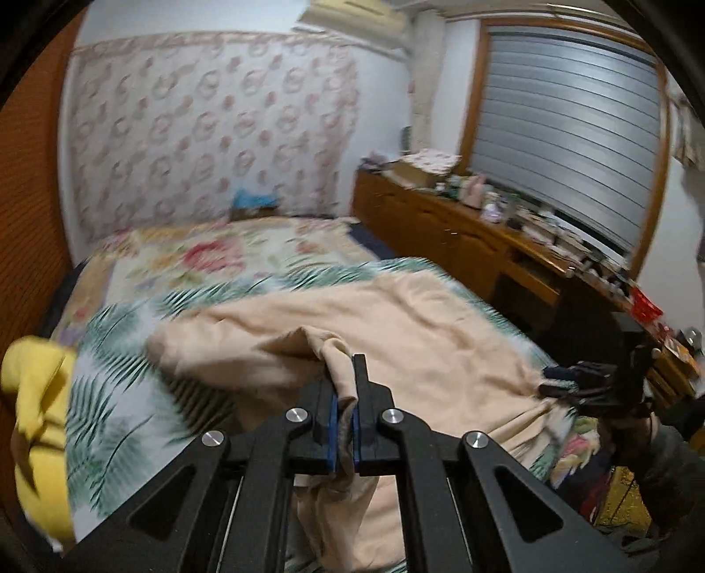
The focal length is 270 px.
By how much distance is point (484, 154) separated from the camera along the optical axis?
1.509m

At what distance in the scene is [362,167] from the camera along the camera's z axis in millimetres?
2007

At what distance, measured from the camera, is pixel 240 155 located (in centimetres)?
158.8

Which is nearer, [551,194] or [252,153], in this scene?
[551,194]

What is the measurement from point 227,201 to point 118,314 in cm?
168.3

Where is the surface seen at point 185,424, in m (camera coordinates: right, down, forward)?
(-0.145, 0.116, 0.195)

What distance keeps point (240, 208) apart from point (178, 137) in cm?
68.7

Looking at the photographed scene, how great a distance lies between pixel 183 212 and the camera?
1583 mm

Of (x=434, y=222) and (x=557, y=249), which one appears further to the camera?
(x=434, y=222)

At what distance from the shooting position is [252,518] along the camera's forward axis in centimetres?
4.0

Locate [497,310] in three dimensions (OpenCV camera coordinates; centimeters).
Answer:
(85.8, 8.1, 137.5)

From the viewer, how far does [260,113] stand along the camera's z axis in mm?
1479

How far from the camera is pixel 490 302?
1295 millimetres

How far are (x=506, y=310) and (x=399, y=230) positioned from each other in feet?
2.875

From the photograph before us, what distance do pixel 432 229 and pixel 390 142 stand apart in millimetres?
1042

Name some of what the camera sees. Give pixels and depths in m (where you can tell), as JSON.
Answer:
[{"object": "long wooden cabinet", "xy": [463, 229], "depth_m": 1.354}, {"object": "yellow garment", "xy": [35, 419]}]

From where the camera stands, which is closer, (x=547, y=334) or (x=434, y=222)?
(x=547, y=334)

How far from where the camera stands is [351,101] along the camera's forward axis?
168.0 centimetres
